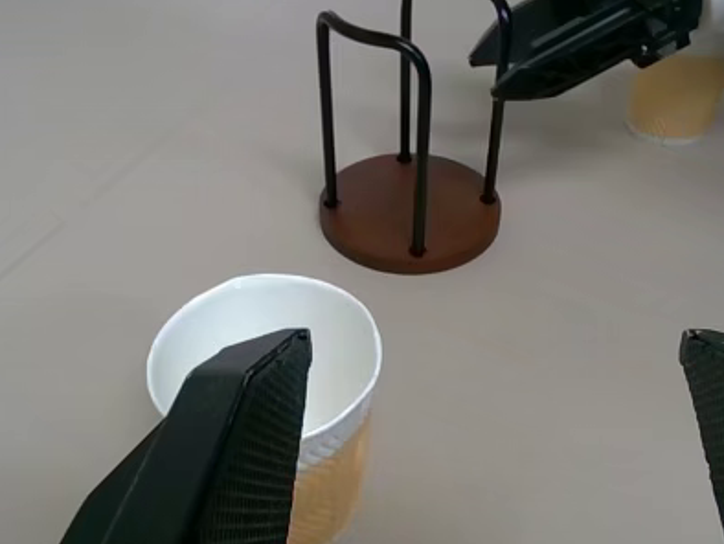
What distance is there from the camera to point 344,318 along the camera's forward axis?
24.1cm

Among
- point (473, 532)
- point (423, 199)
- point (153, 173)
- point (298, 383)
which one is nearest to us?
point (298, 383)

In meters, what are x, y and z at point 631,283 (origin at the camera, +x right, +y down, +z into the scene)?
(0.136, 0.006, 0.358)

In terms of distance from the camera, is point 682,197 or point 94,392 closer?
point 94,392

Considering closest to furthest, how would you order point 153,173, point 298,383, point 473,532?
point 298,383 → point 473,532 → point 153,173

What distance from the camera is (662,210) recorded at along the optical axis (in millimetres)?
400

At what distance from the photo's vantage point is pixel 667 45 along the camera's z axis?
347mm

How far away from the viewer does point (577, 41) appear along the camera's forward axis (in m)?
0.336

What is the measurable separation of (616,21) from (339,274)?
0.594 ft

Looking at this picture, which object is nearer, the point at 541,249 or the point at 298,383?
the point at 298,383

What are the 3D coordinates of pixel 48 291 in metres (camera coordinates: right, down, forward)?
(-0.156, 0.010, 0.374)

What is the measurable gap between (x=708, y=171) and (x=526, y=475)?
0.817 feet

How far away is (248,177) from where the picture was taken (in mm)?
440

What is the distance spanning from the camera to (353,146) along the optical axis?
461 millimetres

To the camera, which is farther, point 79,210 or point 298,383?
point 79,210

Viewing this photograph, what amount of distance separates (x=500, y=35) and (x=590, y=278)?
0.129 m

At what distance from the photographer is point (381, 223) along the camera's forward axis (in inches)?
15.24

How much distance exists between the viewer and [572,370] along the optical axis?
0.318 m

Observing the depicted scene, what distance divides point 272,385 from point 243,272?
0.971ft

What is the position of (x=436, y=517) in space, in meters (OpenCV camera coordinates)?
(0.029, 0.094, 0.272)

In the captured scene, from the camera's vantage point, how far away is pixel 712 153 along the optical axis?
0.441m

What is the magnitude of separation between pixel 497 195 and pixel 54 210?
0.821 ft

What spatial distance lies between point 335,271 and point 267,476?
296 mm
